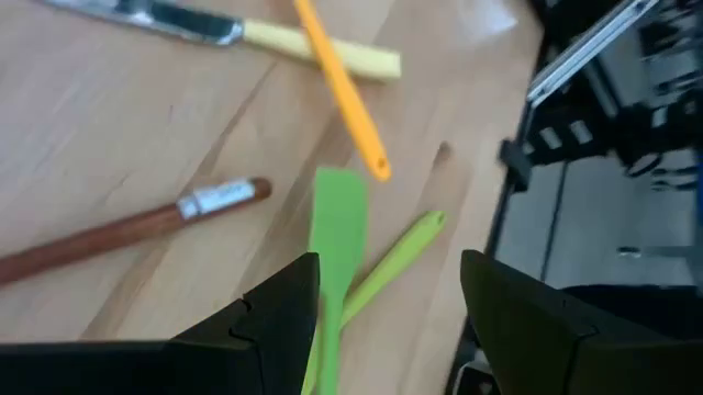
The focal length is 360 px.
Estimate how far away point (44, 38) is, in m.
0.14
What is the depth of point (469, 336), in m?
0.29
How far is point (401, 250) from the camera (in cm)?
23.7
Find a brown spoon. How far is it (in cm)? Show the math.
Location: (122, 233)
Edge pixels: (129, 216), (138, 241)
Size in the image = sqrt((138 - 129)^2 + (241 - 216)^2) = 27 px
Actual size ≈ 1.1 cm
Depth = focal length * actual size / size in the image = 360 * 1.1 / 27 = 14.7 cm
